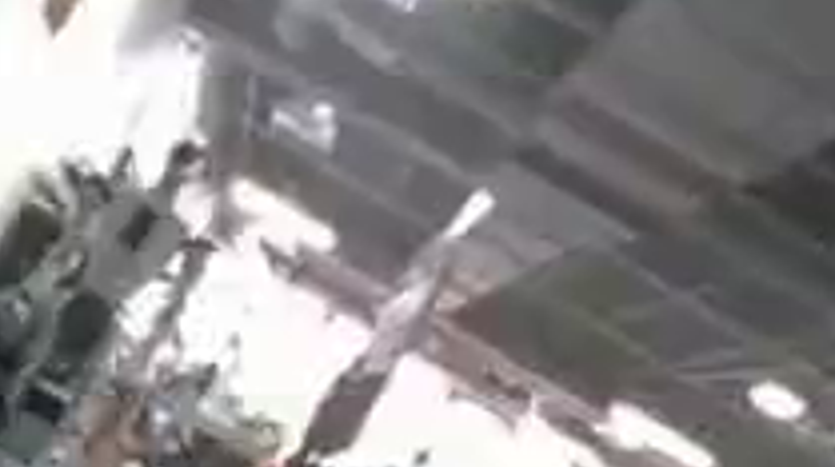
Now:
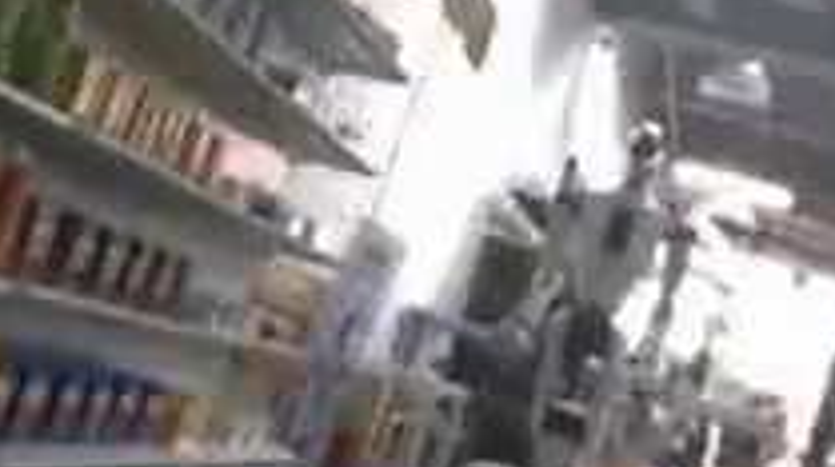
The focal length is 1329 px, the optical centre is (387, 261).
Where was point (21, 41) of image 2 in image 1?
out of view
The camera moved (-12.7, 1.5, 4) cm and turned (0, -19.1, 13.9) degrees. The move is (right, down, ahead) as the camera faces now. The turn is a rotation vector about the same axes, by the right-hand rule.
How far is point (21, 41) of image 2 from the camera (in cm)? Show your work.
In image 1: out of view, so can't triangulate
Depth ≈ 223.4 cm
